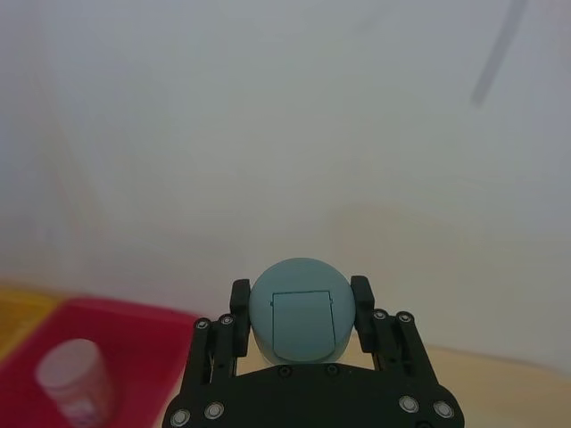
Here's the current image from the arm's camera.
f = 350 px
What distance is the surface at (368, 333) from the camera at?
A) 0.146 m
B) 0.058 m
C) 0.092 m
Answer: A)
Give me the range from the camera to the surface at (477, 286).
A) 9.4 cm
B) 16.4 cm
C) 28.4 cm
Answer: C)
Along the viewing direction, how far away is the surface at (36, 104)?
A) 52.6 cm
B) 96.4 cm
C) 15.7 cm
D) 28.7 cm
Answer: D)
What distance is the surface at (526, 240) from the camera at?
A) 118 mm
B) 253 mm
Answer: B)
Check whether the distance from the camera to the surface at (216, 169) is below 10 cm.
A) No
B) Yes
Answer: A)
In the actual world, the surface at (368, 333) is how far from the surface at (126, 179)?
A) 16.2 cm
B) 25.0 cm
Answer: B)
